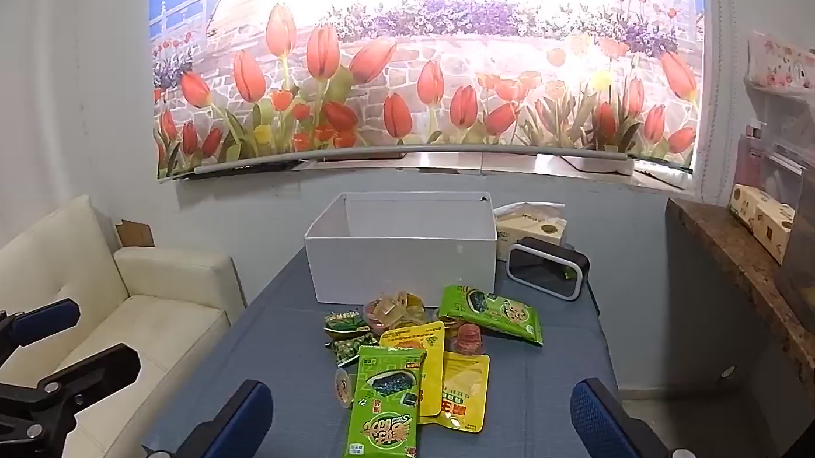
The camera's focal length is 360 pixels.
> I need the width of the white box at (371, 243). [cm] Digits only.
28.2
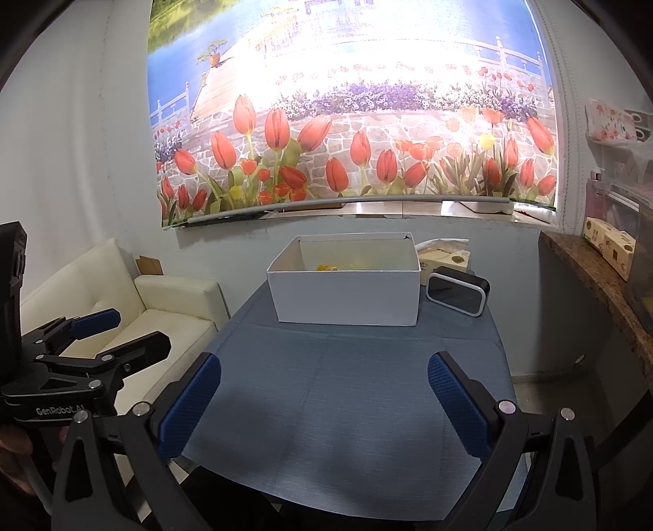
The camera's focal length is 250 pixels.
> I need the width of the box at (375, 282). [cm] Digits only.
28.0
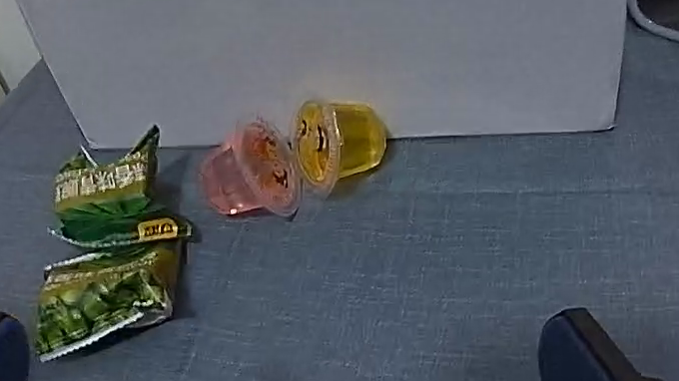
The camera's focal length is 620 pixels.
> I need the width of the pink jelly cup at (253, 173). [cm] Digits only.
4.4
